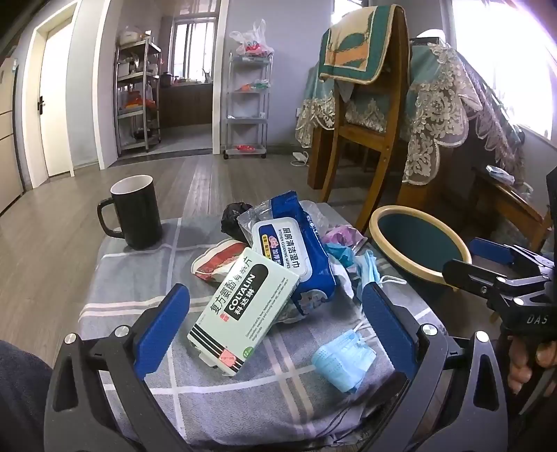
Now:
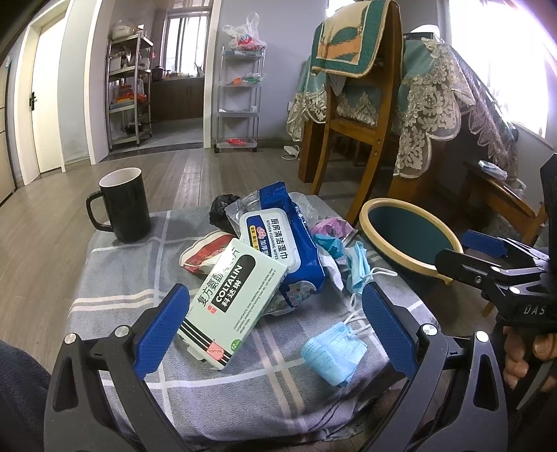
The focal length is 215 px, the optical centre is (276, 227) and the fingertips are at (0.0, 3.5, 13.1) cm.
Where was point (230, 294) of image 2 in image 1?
[242, 303]
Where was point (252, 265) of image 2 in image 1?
[265, 274]
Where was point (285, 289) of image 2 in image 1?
[297, 298]
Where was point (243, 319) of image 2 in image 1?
[255, 326]
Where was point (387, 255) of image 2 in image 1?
[396, 262]
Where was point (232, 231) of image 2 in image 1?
[243, 240]
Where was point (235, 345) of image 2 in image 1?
[247, 352]
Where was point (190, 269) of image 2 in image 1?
[202, 277]
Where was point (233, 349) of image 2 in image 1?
[245, 356]
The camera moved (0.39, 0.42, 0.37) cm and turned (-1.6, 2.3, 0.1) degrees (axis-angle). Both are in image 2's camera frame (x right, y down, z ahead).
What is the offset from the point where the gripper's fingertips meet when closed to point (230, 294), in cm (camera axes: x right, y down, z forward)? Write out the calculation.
Match in image 1: (242, 303)
Lens distortion: small
With the camera's turn undone = (242, 303) rotated by (1.6, -2.3, -0.1) degrees = (234, 297)
Shift in x = 234 - 230 = 4 px, too small to triangulate
Depth ≈ 20.5 cm
Right of the camera ≈ -4.6 cm
Down from the camera ≈ 6.7 cm
From the fingertips = (right, down, depth) - fingertips = (-4.6, 6.7, 20.5) - (0.0, 3.5, 13.1) = (-4.6, 3.2, 7.4) cm
Between the fingers? no
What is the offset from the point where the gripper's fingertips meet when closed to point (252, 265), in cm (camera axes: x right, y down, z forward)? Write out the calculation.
Match in image 1: (265, 274)
Lens distortion: small
With the camera's turn undone = (265, 274) rotated by (1.6, -2.3, -0.1) degrees = (256, 268)
Shift in x = 256 - 252 = 4 px, too small to triangulate
Depth ≈ 21.6 cm
Right of the camera = (x - centre x) * depth / focal length = (252 - 276) * 21.6 / 215 = -2.4 cm
Down from the camera = (y - centre y) * depth / focal length = (265 - 227) * 21.6 / 215 = 3.8 cm
From the fingertips = (right, down, depth) - fingertips = (-2.4, 3.8, 21.6) - (0.0, 3.5, 13.1) = (-2.4, 0.3, 8.5) cm
Between the fingers? no
